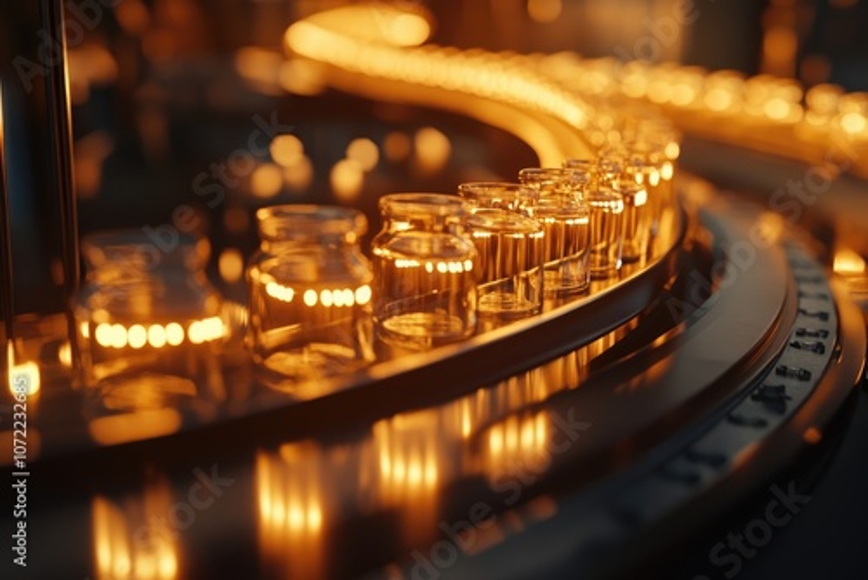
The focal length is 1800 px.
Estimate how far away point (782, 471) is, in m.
0.807
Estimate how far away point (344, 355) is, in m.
0.832
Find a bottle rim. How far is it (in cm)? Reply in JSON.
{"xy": [143, 247], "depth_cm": 78.5}
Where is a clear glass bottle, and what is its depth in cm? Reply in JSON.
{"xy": [148, 323], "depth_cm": 79.6}
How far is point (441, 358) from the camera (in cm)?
82.6
